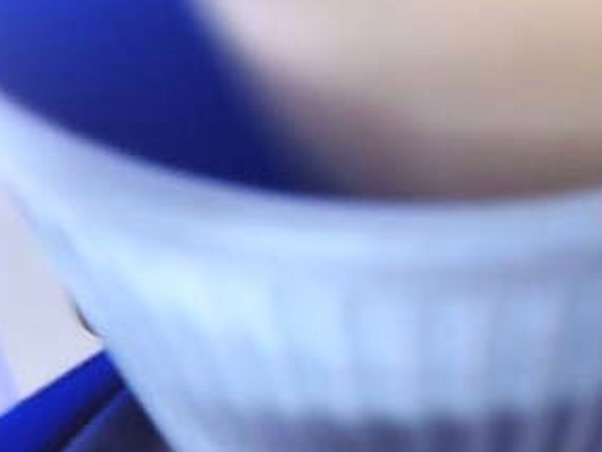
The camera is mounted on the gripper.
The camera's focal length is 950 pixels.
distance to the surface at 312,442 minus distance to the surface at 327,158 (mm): -50
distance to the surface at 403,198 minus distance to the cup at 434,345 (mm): 64
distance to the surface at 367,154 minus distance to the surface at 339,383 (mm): 55
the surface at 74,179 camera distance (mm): 64
